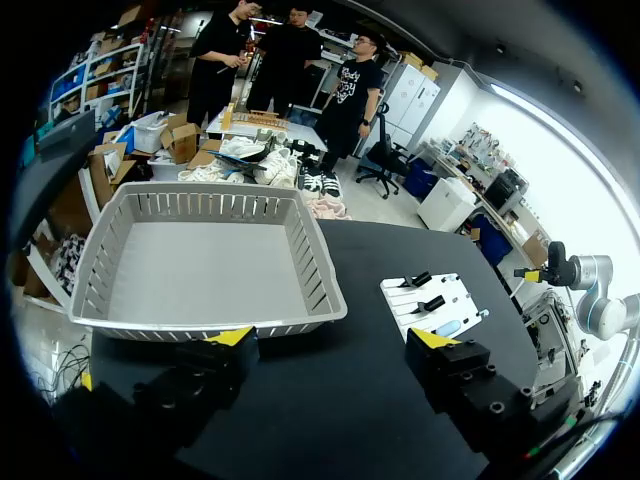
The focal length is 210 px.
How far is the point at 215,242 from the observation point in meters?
0.31

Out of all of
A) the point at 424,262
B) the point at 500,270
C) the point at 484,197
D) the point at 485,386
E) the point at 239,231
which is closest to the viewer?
the point at 485,386

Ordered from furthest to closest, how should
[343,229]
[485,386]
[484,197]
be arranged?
[484,197]
[343,229]
[485,386]

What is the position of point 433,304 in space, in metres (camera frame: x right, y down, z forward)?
(0.191, 0.102, 0.367)

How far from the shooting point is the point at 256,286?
296 mm

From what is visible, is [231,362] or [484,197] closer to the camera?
[231,362]

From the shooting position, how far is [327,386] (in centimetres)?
23.4

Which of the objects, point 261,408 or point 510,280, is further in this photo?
point 510,280

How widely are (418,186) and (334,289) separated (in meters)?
3.22

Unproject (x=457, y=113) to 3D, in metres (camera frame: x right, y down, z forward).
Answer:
(2.276, -2.562, 2.790)

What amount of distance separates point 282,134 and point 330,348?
1.25 metres

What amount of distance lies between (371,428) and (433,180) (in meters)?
3.44

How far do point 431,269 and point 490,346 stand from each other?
0.914 ft

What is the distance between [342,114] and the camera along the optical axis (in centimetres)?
146.0

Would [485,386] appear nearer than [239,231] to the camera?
Yes

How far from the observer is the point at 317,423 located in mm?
194

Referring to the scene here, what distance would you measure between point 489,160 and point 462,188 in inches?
53.13

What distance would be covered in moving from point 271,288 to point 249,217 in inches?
5.72

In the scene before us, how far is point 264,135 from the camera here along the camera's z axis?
3.254 feet

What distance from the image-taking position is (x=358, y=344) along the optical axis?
0.965ft

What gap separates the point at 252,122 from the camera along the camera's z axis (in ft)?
4.14

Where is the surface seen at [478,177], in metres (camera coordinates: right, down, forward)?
(2.365, -1.221, 2.725)

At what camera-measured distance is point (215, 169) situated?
28.33 inches
